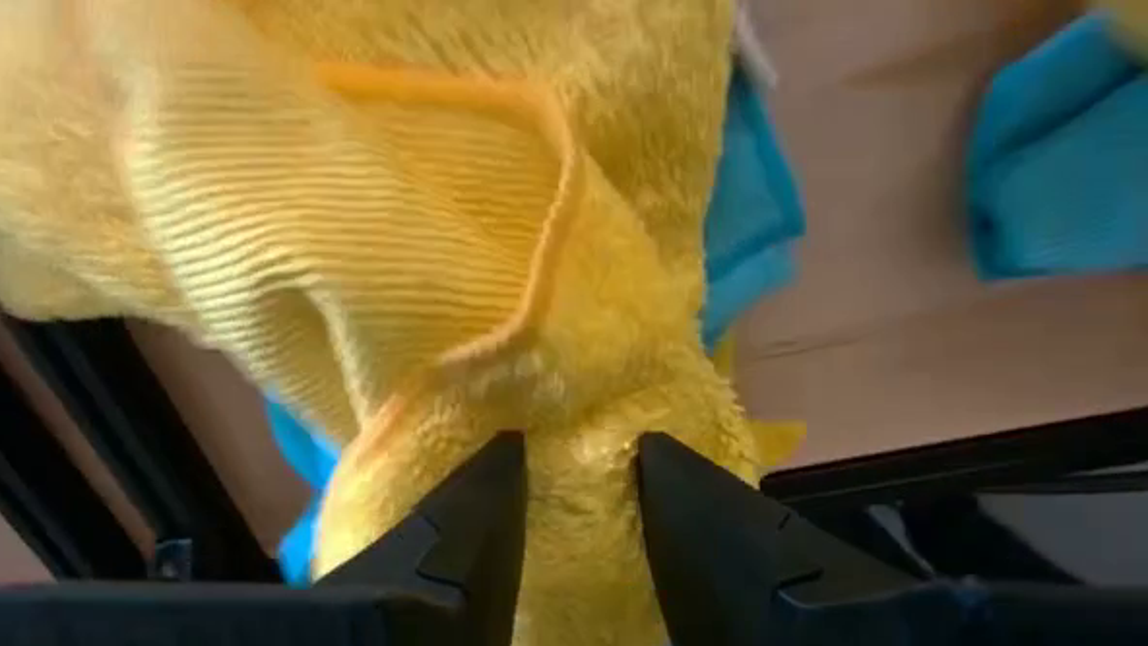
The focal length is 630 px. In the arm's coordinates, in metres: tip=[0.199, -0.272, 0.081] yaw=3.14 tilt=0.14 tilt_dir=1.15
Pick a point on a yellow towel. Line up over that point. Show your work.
Yellow towel: pixel (433, 255)
Spot straight below the gripper: (590, 464)
Gap right in the picture: about -0.026 m
Gap up in the picture: about 0.036 m
Picture right, in the arm's axes = (cos(yaw), sin(yaw)) = (cos(3.14), sin(3.14)) = (-1.000, 0.002)
Picture up, in the arm's axes = (-sin(yaw), cos(yaw)) = (-0.002, -1.000)
Move = gap right * picture right + gap up * picture up = -0.026 * (-1.000, 0.002) + 0.036 * (-0.002, -1.000) = (0.026, -0.036) m
Target = tip + move = (0.199, -0.272) + (0.026, -0.036) = (0.225, -0.308) m
Length of the move = sqrt(0.026^2 + (-0.036)^2) = 0.044 m
Lined up before the move (within 0.02 m)? 0.044 >= 0.02, so no
